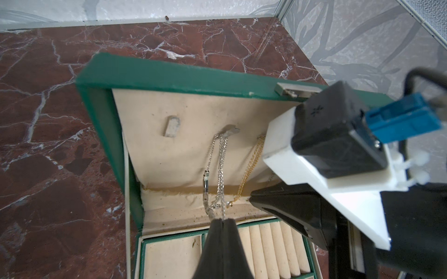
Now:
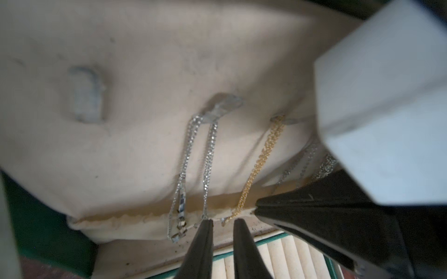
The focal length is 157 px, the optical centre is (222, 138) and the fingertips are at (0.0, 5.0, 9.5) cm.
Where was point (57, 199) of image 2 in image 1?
[141, 174]
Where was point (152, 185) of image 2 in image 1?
[186, 172]
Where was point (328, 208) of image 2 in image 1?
[290, 195]
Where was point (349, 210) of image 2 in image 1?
[300, 196]
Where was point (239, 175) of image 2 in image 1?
[239, 173]
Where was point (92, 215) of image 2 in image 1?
[150, 187]
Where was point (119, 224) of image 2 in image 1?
[166, 194]
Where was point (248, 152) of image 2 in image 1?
[244, 156]
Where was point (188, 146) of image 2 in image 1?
[211, 150]
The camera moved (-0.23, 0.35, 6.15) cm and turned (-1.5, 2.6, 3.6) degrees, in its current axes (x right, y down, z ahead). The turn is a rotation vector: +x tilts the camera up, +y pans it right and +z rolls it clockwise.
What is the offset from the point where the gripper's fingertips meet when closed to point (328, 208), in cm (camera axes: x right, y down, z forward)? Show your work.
Same point in image 1: (290, 195)
Lens distortion: small
Corrected for the turn = (290, 195) rotated by (1.5, -2.6, -3.6) degrees = (284, 185)
Shift in x = 284 − 328 = -44 px
Pixels from centre = 284 − 222 = 62 px
Depth = (focal length × move right − pixels from centre × move ahead) / shift = (157 × (-0.23) − 62 × 6.15) / (-44) = (-36.11 − 381.3) / (-44) = -417.41 / (-44) = 9.5 cm
Right of the camera ≈ 6.4 cm
Down from the camera ≈ 3.9 cm
From the fingertips = (right, down, depth) − fingertips = (6.4, 3.9, 9.5) − (0.0, 5.0, 9.5) = (6.4, -1.1, 0.0) cm
Would the fingertips close on that exact spot? no
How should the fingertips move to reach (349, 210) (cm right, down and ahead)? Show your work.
Same point in image 1: (300, 196)
Lens distortion: small
Corrected for the turn = (300, 196) rotated by (1.5, -2.6, -3.6) degrees = (294, 186)
Shift in x = 294 − 349 = -55 px
Pixels from centre = 294 − 222 = 72 px
Depth = (focal length × move right − pixels from centre × move ahead) / shift = (157 × (-0.23) − 72 × 6.15) / (-55) = (-36.11 − 442.8) / (-55) = -478.91 / (-55) = 8.7 cm
Right of the camera ≈ 7.1 cm
Down from the camera ≈ 3.8 cm
From the fingertips = (right, down, depth) − fingertips = (7.1, 3.8, 8.7) − (0.0, 5.0, 9.5) = (7.1, -1.2, -0.8) cm
Would the fingertips close on that exact spot? no
